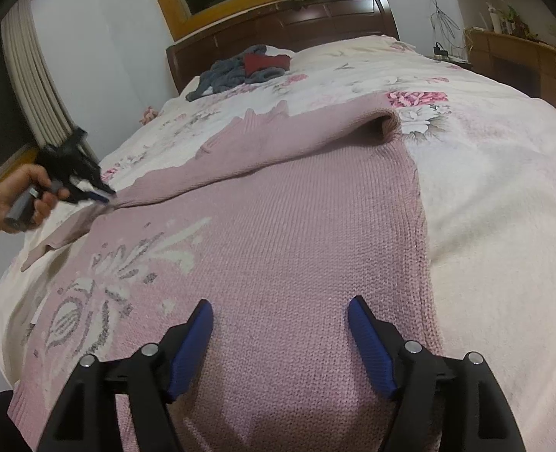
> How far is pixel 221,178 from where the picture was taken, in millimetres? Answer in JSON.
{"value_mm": 266}
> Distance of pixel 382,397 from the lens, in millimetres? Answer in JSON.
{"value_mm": 66}
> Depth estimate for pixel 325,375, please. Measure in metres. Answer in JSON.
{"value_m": 0.081}
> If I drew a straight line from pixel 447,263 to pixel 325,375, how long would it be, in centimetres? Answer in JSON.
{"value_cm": 8.0}
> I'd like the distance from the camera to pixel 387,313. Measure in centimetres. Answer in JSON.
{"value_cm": 9.0}
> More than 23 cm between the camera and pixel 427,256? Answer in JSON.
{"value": false}
